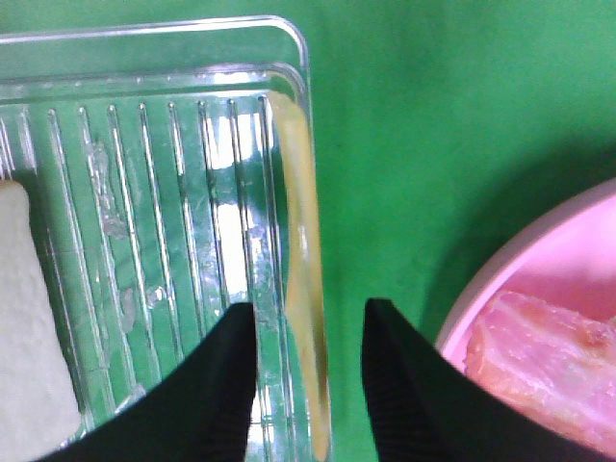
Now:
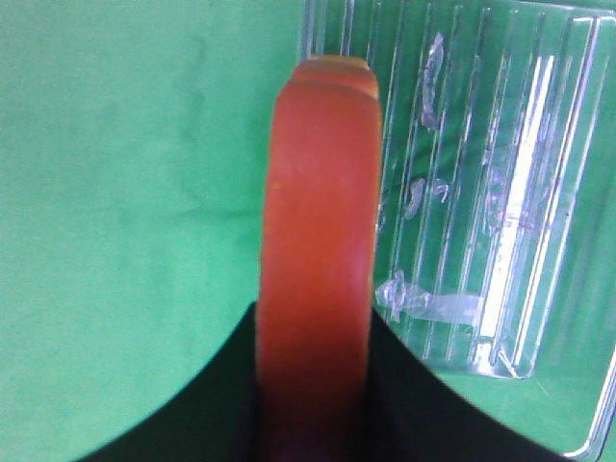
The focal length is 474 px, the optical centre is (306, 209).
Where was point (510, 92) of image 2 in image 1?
[193, 188]
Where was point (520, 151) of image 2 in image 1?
[225, 246]
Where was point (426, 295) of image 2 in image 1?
hidden
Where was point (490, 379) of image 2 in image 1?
out of view
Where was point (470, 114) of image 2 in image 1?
[158, 216]
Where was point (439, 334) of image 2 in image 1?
hidden
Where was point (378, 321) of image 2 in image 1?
on the gripper
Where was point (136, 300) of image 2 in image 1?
out of view
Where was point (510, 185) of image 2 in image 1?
[227, 282]
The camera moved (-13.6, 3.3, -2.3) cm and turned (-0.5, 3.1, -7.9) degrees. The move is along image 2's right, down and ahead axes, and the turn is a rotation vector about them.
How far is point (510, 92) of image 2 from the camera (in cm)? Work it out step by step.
In image 1: (193, 188)
Lens distortion: small
With the camera's turn undone = (193, 188) rotated by (0.5, -3.1, 7.9) degrees = (170, 166)
Disparity in x = 170 - 510 = -340 px
Pixels from centre = 170 - 306 = -136 px
Depth = (focal length * move right - pixels from centre * move ahead) / disparity = (474 * (-13.6) - (-136) * (-2.3)) / (-340) = (-6446.4 - 312.8) / (-340) = -6759.2 / (-340) = 19.9 cm
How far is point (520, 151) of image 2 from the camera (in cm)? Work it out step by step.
In image 1: (225, 246)
Lens distortion: small
With the camera's turn undone = (225, 246) rotated by (0.5, -3.1, 7.9) degrees = (194, 229)
Disparity in x = 194 - 520 = -326 px
Pixels from centre = 194 - 306 = -112 px
Depth = (focal length * move right - pixels from centre * move ahead) / disparity = (474 * (-13.6) - (-112) * (-2.3)) / (-326) = (-6446.4 - 257.6) / (-326) = -6704 / (-326) = 20.6 cm
